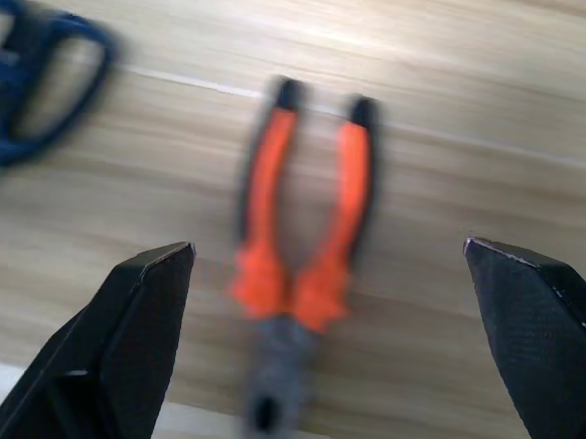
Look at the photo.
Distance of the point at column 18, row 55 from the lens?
It's 18.0 centimeters away.
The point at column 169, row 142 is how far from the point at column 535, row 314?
approx 16.1 centimeters
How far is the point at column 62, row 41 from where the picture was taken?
The camera is 18.7 centimeters from the point at column 62, row 41.
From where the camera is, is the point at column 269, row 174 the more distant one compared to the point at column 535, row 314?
yes
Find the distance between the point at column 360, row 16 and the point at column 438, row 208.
Close to 10.7 centimeters.
